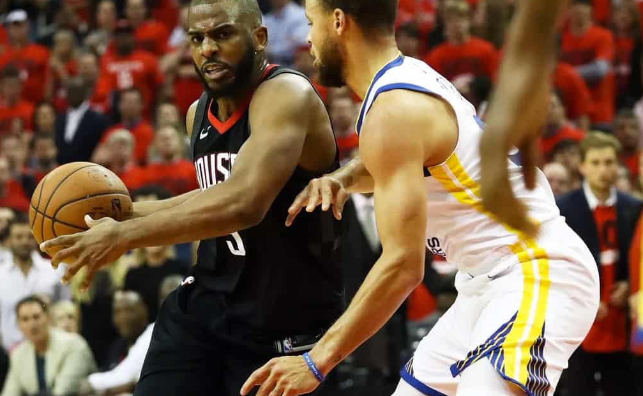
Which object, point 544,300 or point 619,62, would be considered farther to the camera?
point 619,62

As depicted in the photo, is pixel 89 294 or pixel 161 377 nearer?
pixel 161 377

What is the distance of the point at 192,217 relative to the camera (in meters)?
7.31

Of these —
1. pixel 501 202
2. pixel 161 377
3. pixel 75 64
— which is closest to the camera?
pixel 501 202

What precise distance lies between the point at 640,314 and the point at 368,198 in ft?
34.8

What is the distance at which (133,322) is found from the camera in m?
14.7

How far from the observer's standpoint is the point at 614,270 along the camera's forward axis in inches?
517

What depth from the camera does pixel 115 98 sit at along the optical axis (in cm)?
2340

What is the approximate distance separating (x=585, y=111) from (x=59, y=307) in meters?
5.65

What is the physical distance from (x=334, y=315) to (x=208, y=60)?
3.56ft

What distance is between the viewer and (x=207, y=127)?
847 centimetres

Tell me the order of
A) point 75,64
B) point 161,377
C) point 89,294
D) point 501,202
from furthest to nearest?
point 75,64 > point 89,294 > point 161,377 > point 501,202

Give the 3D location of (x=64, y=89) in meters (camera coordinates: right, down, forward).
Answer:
(-2.97, -1.25, 25.67)

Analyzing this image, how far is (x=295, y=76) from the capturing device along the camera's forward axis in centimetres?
830

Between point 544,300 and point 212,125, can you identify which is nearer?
point 544,300

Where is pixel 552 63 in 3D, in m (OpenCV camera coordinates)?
(0.40, -0.24, 3.90)

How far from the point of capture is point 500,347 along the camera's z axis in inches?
259

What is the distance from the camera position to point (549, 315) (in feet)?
22.0

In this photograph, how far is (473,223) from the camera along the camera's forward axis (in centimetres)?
709

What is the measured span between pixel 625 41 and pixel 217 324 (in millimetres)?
13635

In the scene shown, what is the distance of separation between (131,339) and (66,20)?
45.7ft

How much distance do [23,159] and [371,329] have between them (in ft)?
52.4

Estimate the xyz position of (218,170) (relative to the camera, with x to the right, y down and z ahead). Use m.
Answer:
(-0.38, -0.10, 8.24)
